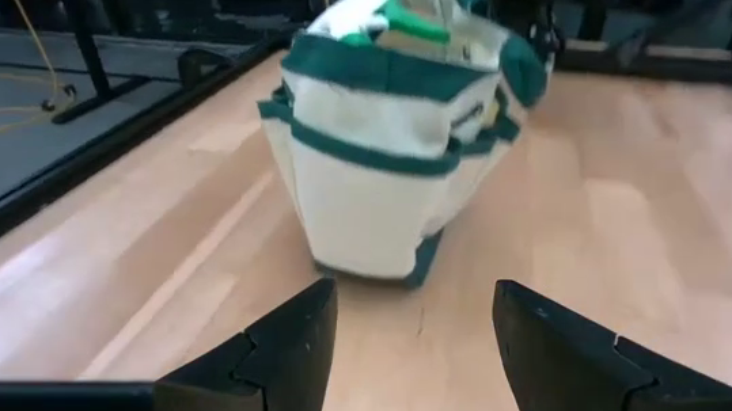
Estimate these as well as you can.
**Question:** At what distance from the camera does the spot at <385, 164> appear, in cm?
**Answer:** That's 20.2 cm.

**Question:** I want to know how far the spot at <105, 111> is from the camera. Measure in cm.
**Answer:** Estimated at 257.6 cm.

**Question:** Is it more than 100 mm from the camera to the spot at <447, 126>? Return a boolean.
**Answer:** True

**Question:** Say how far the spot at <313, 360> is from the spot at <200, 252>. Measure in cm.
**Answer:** Best guess: 25.6 cm.

